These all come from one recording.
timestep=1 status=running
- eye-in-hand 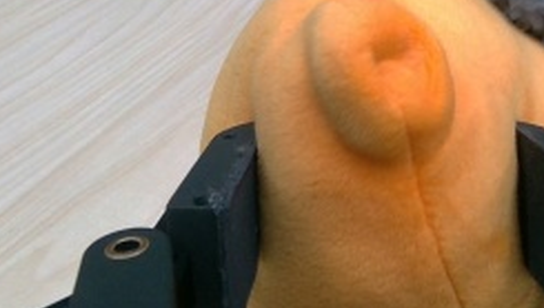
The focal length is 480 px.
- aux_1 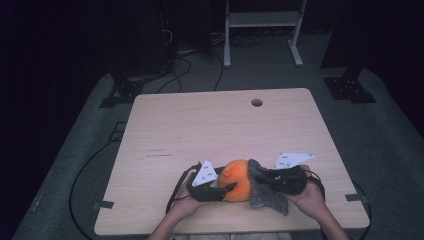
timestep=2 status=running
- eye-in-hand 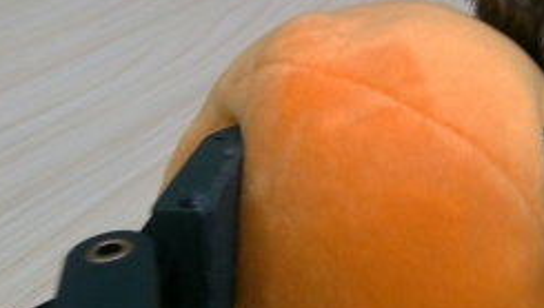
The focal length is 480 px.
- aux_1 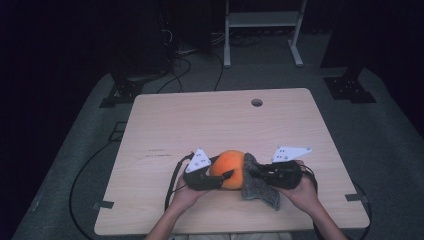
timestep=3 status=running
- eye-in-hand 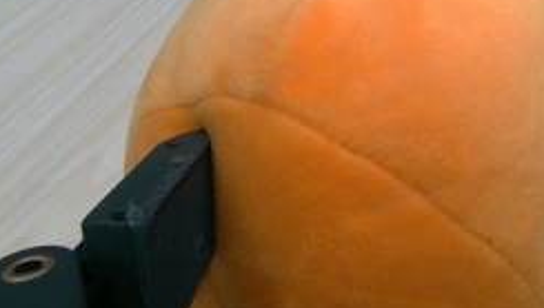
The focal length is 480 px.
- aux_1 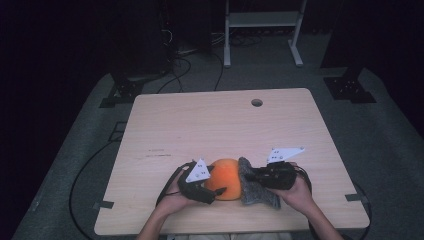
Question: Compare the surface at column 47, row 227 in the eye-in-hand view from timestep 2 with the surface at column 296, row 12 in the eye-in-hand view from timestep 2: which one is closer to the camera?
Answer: Going with the surface at column 47, row 227 in the eye-in-hand view from timestep 2.

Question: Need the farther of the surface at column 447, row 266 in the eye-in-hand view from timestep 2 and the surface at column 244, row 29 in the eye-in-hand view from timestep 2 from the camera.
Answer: It's the surface at column 244, row 29 in the eye-in-hand view from timestep 2.

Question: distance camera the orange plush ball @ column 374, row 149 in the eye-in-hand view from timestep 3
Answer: Maybe 2.9 inches.

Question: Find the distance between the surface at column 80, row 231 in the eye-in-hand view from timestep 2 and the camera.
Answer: The depth is 8.8 inches.

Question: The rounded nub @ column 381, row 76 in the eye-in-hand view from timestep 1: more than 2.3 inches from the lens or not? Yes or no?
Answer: yes

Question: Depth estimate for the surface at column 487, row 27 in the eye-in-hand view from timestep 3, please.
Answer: It's 2.9 inches away.

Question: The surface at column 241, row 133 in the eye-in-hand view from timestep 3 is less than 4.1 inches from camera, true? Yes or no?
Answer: yes

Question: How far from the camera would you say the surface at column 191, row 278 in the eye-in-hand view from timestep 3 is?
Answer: The camera is 3.2 inches from the surface at column 191, row 278 in the eye-in-hand view from timestep 3.

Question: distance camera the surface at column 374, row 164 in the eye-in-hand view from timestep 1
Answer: 3.0 inches, roughly.

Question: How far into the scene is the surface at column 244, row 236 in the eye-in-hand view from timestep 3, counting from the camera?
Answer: 3.3 inches.

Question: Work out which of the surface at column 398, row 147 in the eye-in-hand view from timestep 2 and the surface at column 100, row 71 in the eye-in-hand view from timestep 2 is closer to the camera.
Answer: Should be the surface at column 398, row 147 in the eye-in-hand view from timestep 2.

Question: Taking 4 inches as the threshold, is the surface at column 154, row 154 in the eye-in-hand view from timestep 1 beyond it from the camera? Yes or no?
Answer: yes

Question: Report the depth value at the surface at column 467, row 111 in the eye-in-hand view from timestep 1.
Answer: Roughly 3.0 inches from the viewpoint.

